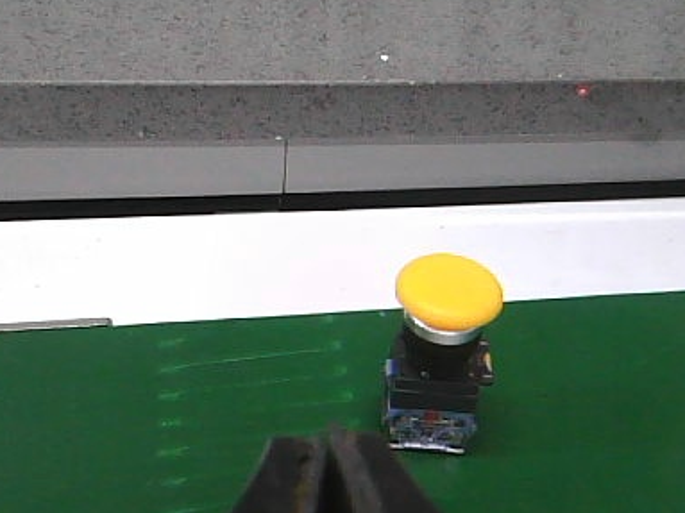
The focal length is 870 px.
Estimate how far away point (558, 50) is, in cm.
58.4
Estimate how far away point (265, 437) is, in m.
0.35
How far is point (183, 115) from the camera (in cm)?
53.3
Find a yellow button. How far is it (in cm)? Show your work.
Pixel: (448, 290)
Endpoints: (397, 293), (501, 293)
Apparent span = 501 - 397 = 104 px
True span ≈ 3.8 cm
Distance = focal length * true span / apparent span = 870 * 3.8 / 104 = 31.8 cm
